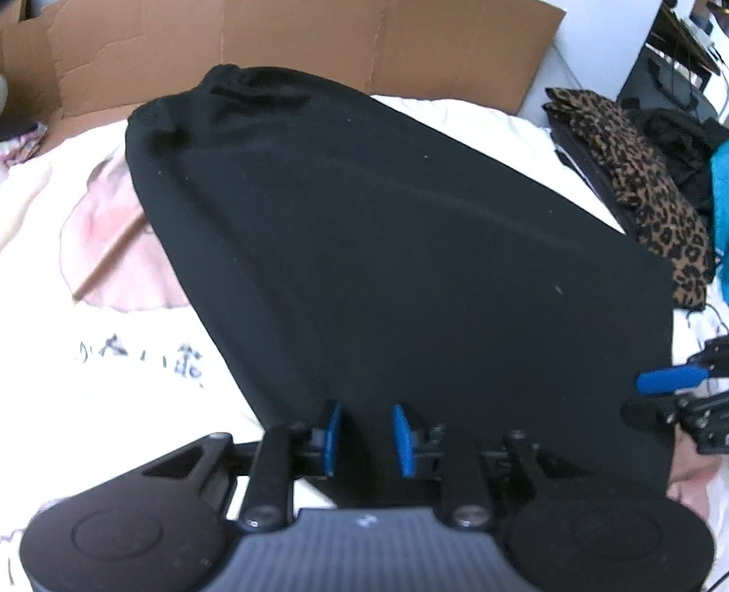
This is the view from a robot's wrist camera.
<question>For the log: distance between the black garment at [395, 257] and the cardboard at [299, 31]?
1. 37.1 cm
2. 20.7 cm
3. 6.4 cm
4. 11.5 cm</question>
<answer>1. 37.1 cm</answer>
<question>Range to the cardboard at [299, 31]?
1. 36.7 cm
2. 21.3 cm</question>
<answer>1. 36.7 cm</answer>
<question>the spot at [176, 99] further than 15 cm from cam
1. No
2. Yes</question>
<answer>2. Yes</answer>
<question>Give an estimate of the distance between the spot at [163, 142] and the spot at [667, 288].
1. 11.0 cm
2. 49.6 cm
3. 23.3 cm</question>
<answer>2. 49.6 cm</answer>
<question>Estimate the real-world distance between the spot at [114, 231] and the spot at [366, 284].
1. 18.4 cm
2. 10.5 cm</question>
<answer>1. 18.4 cm</answer>
